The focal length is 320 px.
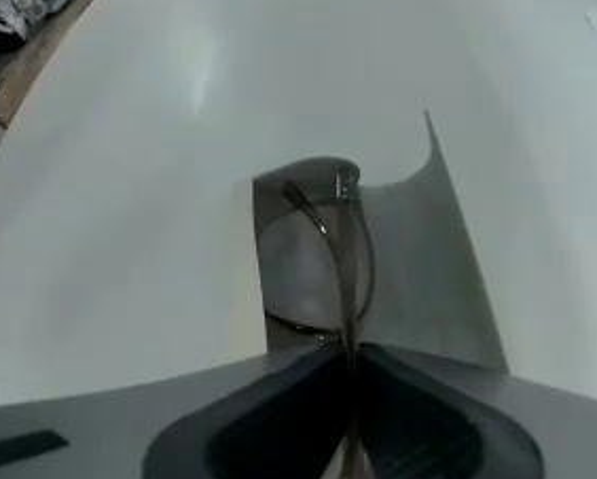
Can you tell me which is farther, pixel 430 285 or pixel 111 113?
pixel 111 113

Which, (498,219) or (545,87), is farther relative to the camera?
(545,87)

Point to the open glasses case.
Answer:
(443, 278)

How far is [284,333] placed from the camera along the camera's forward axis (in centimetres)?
14.4

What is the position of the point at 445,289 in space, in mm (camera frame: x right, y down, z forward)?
(66, 25, 138)

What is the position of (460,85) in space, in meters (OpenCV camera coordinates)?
(0.105, -0.100, 0.176)

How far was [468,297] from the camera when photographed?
13.5 centimetres

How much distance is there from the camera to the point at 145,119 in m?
0.190

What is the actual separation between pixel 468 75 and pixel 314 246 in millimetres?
161

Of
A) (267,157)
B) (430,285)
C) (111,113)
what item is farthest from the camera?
(111,113)

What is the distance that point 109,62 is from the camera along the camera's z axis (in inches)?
8.70

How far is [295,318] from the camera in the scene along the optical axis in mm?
143

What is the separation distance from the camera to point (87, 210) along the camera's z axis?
0.556ft

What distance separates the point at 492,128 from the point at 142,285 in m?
0.209

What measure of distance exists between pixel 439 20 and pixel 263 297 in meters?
0.249

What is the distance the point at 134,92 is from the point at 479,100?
9.26 inches

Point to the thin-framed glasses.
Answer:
(329, 255)

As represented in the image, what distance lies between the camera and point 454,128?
16.4 cm

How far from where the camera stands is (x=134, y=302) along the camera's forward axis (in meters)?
0.147
